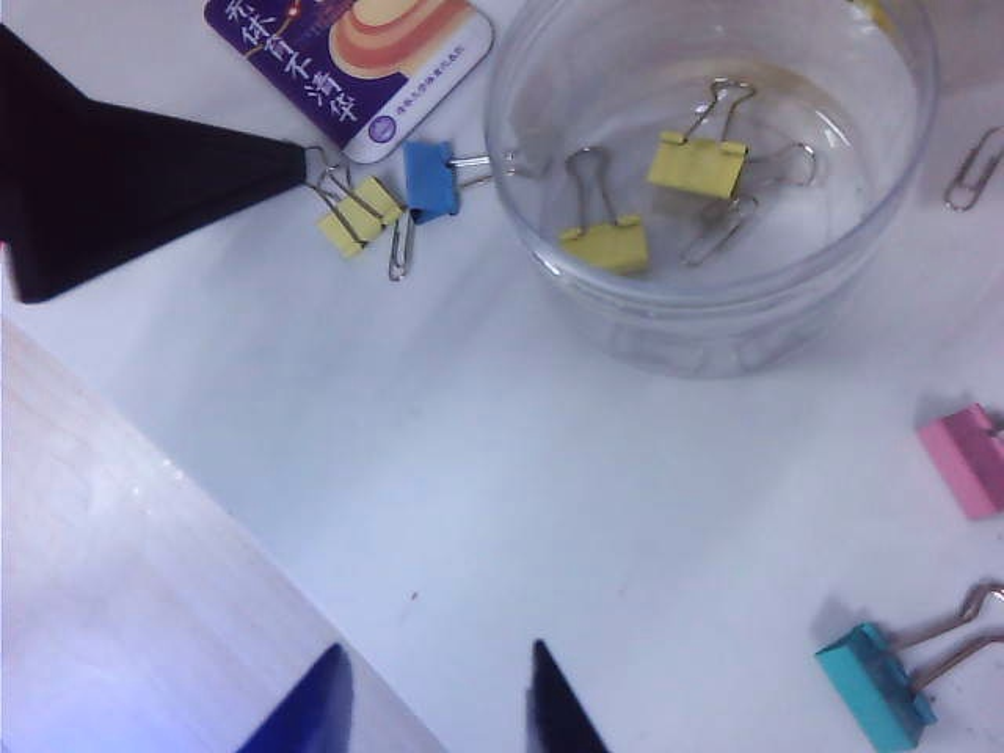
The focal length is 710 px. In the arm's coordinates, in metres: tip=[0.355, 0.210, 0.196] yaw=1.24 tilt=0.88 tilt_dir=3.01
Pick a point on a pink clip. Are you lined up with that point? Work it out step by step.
Pink clip: at (963, 443)
Spot straight below the gripper: (573, 629)
Error right in the image ≈ 0.100 m
Error up in the image ≈ 0.047 m
Image right, in the arm's axes = (cos(yaw), sin(yaw)) = (cos(1.24), sin(1.24)) = (0.325, 0.946)
Image up, in the arm's axes = (-sin(yaw), cos(yaw)) = (-0.946, 0.325)
Move = error right × image right + error up × image up = 0.100 × (0.325, 0.946) + 0.047 × (-0.946, 0.325) = (-0.012, 0.110) m
New position = tip + move = (0.355, 0.210) + (-0.012, 0.110) = (0.343, 0.320) m
Length of the move = √((-0.012)² + 0.110²) = 0.111 m
Lined up (within 0.02 m)? 0.111 ≥ 0.02, so no
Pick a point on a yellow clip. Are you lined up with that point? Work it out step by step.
Yellow clip: at (695, 165)
Spot straight below the gripper: (573, 629)
Error right in the image ≈ 0.040 m
Error up in the image ≈ 0.130 m
Image right, in the arm's axes = (cos(yaw), sin(yaw)) = (cos(1.24), sin(1.24)) = (0.325, 0.946)
Image up, in the arm's axes = (-sin(yaw), cos(yaw)) = (-0.946, 0.325)
Move = error right × image right + error up × image up = 0.040 × (0.325, 0.946) + 0.130 × (-0.946, 0.325) = (-0.110, 0.080) m
New position = tip + move = (0.355, 0.210) + (-0.110, 0.080) = (0.245, 0.290) m
Length of the move = √((-0.110)² + 0.080²) = 0.136 m
Lined up (within 0.02 m)? 0.136 ≥ 0.02, so no
